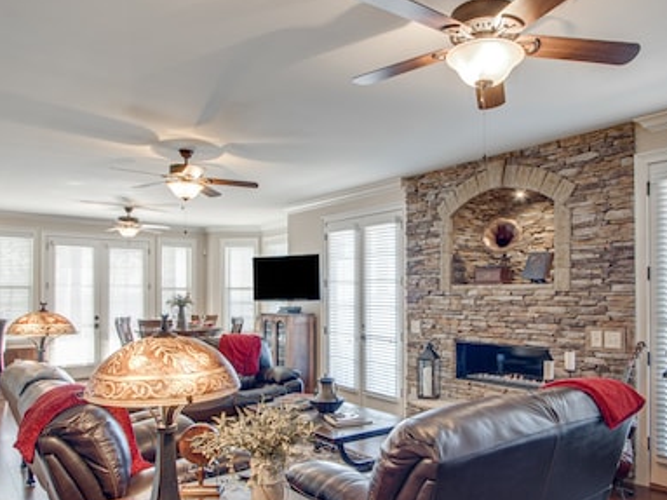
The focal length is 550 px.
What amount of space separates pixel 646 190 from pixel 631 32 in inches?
64.1

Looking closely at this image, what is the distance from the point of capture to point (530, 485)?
83.6 inches

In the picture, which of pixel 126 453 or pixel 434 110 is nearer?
pixel 126 453

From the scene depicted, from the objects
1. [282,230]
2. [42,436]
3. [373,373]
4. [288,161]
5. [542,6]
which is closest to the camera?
[542,6]

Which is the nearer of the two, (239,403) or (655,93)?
(655,93)

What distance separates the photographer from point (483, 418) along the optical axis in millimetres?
1963

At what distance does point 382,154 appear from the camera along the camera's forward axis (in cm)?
508

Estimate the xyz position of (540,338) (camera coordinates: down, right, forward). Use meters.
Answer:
(0.76, 1.77, 4.48)

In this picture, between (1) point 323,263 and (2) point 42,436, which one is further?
(1) point 323,263

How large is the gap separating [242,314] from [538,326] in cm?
664

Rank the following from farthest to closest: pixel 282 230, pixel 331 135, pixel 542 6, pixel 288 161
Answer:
pixel 282 230 → pixel 288 161 → pixel 331 135 → pixel 542 6

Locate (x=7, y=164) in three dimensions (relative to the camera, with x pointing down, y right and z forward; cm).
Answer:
(-80, -308, 560)

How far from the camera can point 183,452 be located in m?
2.41

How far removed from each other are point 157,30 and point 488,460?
2.43 m

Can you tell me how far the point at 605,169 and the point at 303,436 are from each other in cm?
331

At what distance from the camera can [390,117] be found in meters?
3.99

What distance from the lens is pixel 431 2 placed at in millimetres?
2425

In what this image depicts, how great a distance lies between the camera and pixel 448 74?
124 inches

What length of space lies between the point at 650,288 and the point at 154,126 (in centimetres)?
383

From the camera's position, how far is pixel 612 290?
400 cm

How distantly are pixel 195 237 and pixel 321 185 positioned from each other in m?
4.44

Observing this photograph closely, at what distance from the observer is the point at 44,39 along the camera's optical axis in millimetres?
2880

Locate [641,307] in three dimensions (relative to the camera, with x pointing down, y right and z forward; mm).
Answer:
(425, 2281, 3822)
